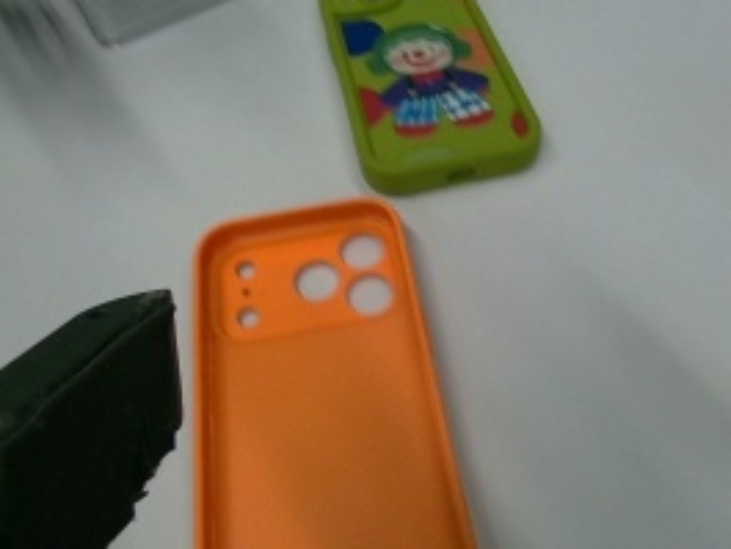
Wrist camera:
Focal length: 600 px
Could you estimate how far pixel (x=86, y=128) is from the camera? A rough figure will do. 0.28 meters
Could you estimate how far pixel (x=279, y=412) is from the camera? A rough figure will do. 0.19 meters
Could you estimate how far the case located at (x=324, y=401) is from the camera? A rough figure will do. 0.19 meters
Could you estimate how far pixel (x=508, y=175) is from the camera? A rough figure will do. 0.24 meters
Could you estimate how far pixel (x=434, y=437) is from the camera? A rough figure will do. 0.18 meters
